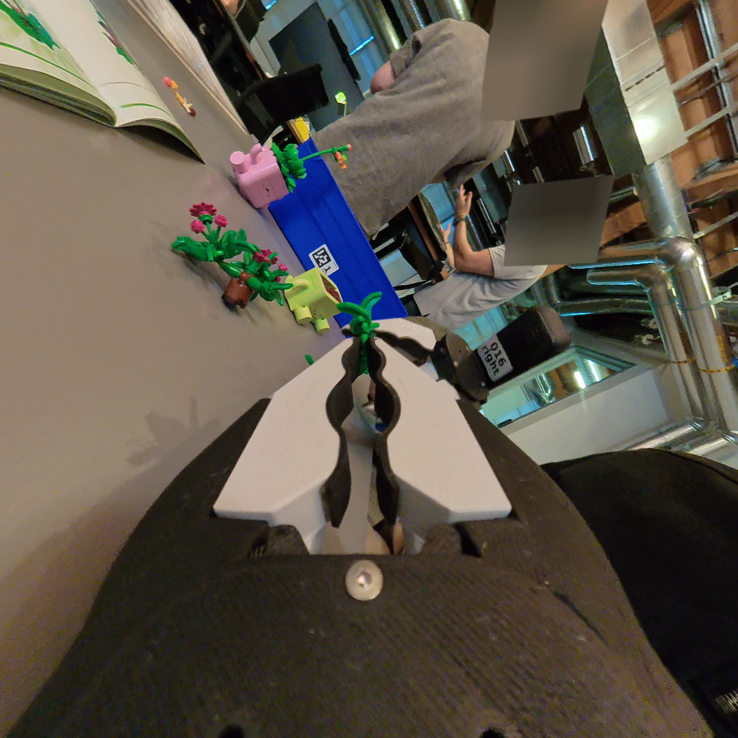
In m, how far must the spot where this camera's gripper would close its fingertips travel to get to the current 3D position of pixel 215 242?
0.117

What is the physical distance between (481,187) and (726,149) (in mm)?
3001

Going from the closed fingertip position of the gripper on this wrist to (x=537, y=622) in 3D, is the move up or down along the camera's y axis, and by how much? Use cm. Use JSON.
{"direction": "down", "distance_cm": 5.2}

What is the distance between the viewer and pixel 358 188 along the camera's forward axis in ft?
3.455

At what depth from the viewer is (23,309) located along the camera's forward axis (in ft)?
0.310

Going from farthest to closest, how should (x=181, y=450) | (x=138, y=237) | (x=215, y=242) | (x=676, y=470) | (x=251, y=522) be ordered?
(x=676, y=470), (x=215, y=242), (x=138, y=237), (x=181, y=450), (x=251, y=522)

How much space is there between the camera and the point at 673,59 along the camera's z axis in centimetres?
229.1

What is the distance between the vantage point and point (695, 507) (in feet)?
0.878

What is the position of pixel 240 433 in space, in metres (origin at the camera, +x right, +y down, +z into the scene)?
(-0.034, 0.017, 0.082)

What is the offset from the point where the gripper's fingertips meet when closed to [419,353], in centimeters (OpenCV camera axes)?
(4.5, 0.1, 12.4)

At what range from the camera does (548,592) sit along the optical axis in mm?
50

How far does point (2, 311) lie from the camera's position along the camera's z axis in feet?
0.294

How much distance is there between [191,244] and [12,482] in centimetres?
14.0

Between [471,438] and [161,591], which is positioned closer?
[161,591]

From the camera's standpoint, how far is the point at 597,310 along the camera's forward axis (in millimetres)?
3380

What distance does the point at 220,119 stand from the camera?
1.503ft

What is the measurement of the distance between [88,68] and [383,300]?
1.153ft

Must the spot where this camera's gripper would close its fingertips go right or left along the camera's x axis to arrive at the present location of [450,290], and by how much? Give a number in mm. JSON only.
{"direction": "right", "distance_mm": 418}

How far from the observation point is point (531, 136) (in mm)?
3848

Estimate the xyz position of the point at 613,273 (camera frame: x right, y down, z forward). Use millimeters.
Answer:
(2110, -825, 2675)

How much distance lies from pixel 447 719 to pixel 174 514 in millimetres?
57

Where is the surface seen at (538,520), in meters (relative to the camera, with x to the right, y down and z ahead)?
(0.035, 0.031, 0.063)

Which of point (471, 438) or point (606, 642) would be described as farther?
point (471, 438)

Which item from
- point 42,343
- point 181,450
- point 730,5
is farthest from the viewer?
point 730,5

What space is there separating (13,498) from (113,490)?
2.2 centimetres

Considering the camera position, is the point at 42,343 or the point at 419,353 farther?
the point at 419,353

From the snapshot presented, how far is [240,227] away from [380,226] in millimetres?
998
